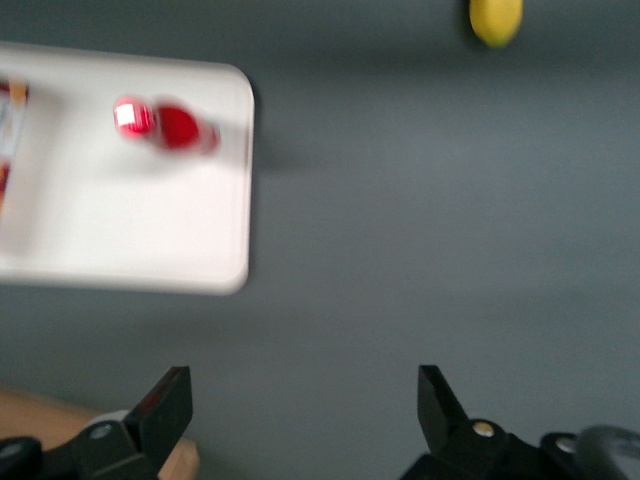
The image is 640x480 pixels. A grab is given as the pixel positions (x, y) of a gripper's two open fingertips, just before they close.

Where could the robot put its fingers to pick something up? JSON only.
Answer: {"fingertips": [[147, 157], [169, 98]]}

